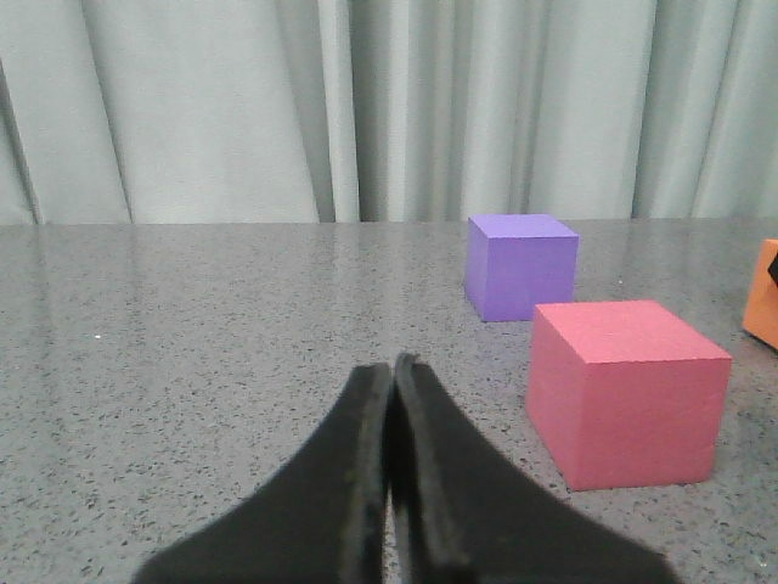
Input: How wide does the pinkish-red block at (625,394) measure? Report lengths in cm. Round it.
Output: around 9 cm
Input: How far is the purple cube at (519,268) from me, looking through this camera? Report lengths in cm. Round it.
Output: around 39 cm
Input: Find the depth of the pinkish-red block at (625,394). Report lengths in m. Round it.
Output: around 0.23 m
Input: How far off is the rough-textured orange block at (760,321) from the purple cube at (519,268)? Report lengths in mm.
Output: around 150 mm
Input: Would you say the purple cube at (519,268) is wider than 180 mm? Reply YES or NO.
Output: NO
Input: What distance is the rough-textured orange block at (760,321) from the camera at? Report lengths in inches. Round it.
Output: around 15 in
